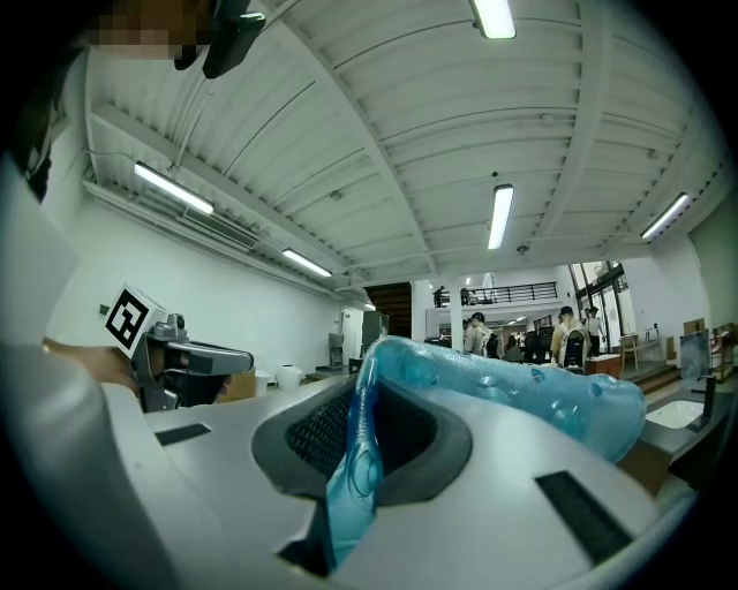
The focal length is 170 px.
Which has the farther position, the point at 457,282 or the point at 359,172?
the point at 457,282

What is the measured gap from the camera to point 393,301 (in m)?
4.931

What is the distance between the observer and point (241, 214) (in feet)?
7.362

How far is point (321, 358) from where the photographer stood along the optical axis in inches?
192.91

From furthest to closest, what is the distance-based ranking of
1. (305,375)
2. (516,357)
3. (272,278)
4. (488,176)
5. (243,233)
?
(305,375), (272,278), (516,357), (243,233), (488,176)

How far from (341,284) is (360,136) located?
4001 mm

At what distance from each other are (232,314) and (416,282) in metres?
4.198

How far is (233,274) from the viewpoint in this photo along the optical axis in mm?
3013

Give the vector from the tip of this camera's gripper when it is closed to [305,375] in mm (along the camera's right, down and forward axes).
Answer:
(-1693, 2148, 4202)

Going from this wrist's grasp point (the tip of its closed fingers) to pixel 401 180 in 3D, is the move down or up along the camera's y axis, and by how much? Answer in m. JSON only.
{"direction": "up", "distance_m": 1.299}

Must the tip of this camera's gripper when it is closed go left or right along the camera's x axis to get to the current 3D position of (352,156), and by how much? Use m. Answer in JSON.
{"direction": "left", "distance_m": 0.149}

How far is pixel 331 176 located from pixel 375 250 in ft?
5.486

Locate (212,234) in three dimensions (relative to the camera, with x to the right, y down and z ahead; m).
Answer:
(-2.556, -0.975, 2.231)

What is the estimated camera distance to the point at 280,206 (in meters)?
2.158

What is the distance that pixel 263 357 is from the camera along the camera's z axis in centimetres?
339.8

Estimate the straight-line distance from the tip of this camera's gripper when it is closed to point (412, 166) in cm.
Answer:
200.3

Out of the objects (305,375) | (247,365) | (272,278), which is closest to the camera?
(247,365)

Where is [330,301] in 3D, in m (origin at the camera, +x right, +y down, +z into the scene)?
(-1.209, 0.249, 5.506)

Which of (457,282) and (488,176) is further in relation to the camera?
(457,282)

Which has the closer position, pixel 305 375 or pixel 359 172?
pixel 359 172

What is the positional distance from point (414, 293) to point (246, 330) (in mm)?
3852

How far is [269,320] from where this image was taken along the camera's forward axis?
11.972 ft

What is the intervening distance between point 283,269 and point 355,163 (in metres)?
3.058

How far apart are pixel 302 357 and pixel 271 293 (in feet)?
6.162

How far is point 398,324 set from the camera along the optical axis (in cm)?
542.2

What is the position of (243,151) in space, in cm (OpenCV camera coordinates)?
(-128.5, -147.4, 127.5)

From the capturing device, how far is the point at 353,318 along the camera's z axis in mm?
6454
